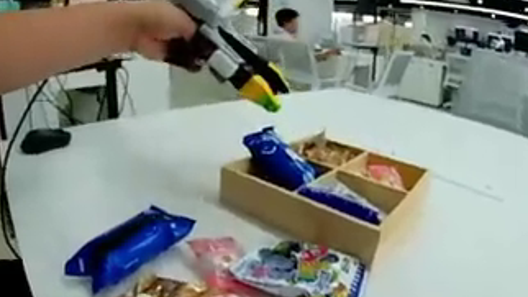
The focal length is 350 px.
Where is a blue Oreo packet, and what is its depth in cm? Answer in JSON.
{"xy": [128, 246], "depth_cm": 26.7}
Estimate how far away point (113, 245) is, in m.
0.260
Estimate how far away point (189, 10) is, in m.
0.393
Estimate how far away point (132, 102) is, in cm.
215.4
